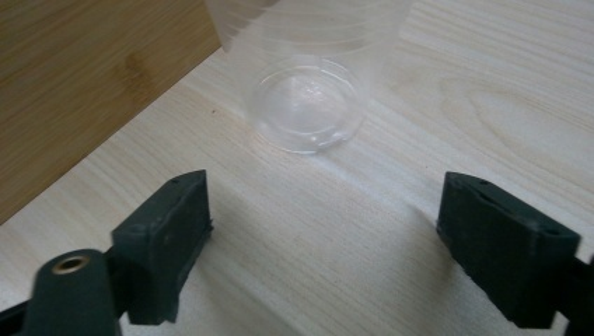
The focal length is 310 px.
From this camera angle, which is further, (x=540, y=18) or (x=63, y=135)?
(x=540, y=18)

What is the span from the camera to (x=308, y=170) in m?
0.116

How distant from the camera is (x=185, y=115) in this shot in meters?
0.129

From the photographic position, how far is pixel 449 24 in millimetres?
156

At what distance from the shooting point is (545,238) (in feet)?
0.183

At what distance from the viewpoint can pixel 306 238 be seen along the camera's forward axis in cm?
10.3

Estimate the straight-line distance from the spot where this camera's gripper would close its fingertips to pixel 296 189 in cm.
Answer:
0.9

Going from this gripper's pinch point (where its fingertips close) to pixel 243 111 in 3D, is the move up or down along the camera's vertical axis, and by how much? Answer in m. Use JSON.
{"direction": "up", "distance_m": 0.031}

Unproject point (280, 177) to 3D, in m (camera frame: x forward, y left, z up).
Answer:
(0.114, 0.006, -0.004)

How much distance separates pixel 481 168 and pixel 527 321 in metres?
0.066

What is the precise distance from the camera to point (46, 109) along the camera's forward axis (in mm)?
98

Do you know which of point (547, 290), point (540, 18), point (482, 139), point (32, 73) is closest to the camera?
point (547, 290)

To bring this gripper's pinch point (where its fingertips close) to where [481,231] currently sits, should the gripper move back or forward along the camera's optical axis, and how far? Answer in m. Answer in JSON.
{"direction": "back", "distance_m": 0.041}

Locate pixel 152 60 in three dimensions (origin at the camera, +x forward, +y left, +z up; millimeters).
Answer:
(121, 58, 43)

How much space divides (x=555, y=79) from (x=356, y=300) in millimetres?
136

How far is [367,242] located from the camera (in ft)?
0.334

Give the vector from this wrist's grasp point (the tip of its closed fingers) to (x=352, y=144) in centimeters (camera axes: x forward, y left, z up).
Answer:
(0.9, -1.3, 1.6)

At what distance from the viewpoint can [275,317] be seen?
0.300 feet

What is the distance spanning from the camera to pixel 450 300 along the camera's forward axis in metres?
0.092

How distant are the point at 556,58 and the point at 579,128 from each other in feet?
0.137

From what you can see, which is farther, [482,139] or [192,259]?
[482,139]

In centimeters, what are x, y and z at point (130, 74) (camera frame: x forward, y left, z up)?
(11.7, 6.4, 3.6)

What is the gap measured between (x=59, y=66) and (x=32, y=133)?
24 millimetres

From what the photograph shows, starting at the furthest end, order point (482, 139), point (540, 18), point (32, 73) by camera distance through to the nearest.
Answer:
point (540, 18), point (482, 139), point (32, 73)

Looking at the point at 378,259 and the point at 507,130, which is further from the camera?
the point at 507,130

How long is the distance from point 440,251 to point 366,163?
4.0cm

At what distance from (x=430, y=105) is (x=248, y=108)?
0.253 ft
